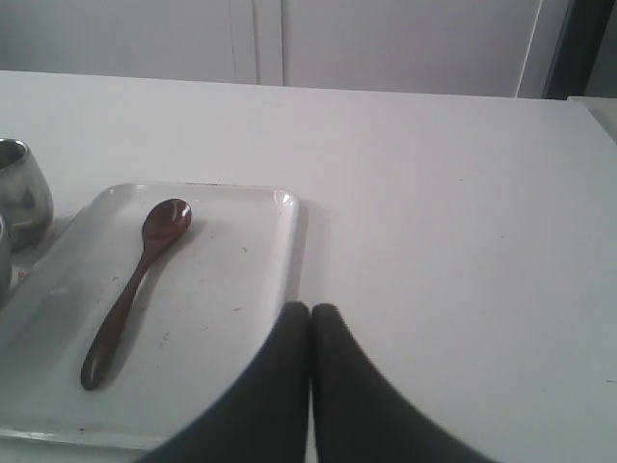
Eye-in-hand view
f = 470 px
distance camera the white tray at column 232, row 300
36.2 cm

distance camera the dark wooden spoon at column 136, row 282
37.1 cm

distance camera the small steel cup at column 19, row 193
39.6 cm

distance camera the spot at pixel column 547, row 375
30.5 cm

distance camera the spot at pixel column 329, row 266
39.5 cm

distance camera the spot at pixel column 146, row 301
36.1 cm

